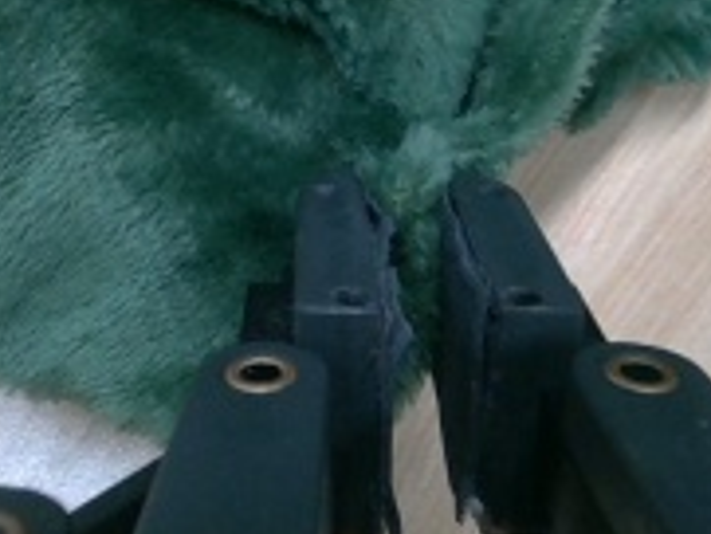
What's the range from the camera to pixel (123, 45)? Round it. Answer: Close to 0.10 meters.
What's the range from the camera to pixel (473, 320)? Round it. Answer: Close to 0.08 meters.
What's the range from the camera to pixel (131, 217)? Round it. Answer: Close to 0.09 meters.
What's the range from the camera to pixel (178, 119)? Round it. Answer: Close to 0.10 meters.
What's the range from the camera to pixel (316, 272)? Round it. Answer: Close to 0.08 meters.
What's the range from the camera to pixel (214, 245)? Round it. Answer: Close to 0.09 meters.
